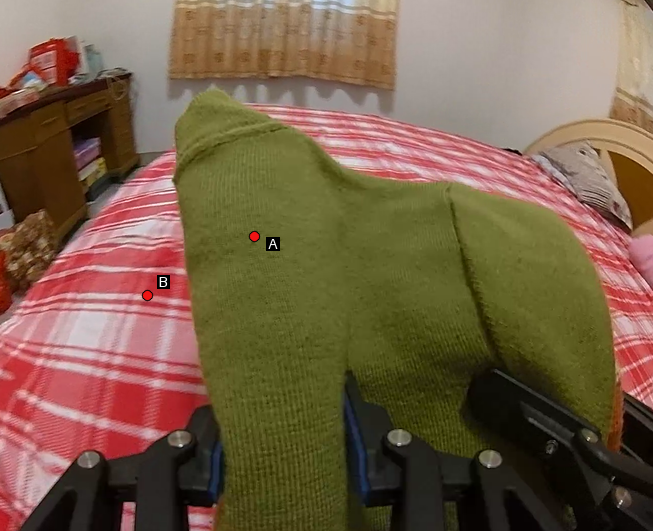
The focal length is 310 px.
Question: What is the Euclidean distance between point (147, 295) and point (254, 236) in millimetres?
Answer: approx 180mm

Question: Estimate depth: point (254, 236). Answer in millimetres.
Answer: I'd estimate 106mm.

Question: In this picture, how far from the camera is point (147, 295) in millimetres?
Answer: Its depth is about 230mm.

